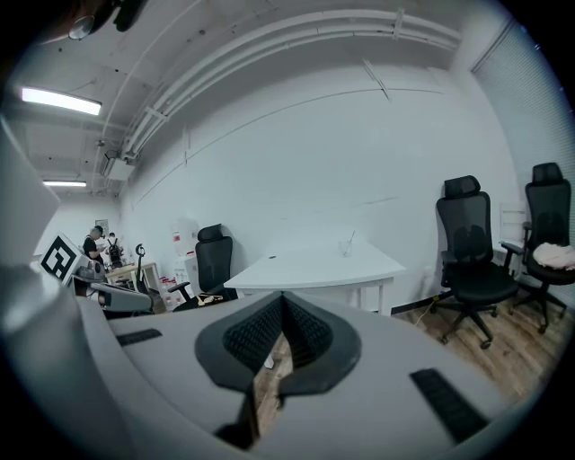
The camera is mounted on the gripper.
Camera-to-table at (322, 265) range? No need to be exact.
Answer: 73 cm or so.
